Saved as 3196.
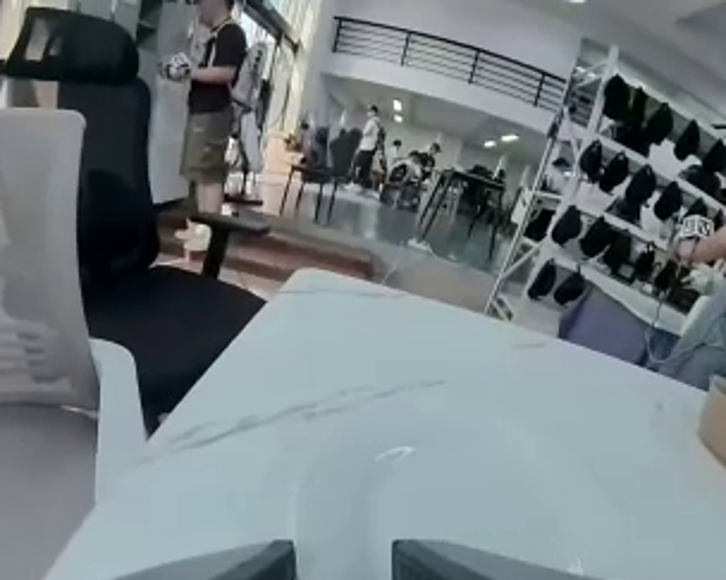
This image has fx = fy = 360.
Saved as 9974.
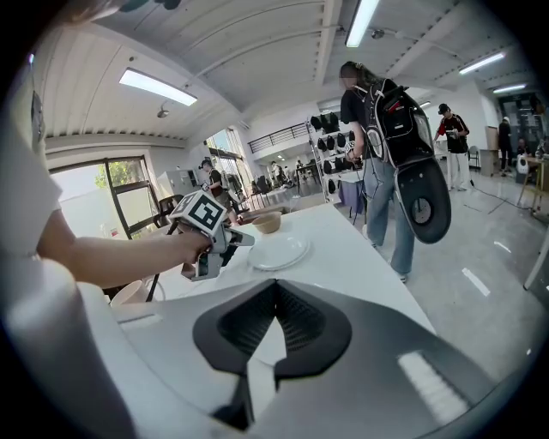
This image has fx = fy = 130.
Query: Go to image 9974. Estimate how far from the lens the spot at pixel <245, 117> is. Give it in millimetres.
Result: 2656 mm.
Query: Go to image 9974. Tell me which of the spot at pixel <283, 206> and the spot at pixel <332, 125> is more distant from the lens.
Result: The spot at pixel <283, 206> sits farther back.
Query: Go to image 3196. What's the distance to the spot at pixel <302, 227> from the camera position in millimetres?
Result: That's 3120 mm.
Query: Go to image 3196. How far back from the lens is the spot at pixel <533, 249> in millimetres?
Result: 2352 mm.
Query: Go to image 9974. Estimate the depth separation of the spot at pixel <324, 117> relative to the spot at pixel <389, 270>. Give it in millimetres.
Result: Around 1756 mm deeper.
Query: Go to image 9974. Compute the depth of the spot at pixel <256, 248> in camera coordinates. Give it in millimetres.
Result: The camera is 352 mm from the spot at pixel <256, 248>.
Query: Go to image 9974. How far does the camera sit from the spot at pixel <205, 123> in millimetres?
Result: It's roughly 2685 mm from the lens.
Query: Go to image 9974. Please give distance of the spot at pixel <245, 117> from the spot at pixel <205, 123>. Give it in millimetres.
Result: I get 1091 mm.
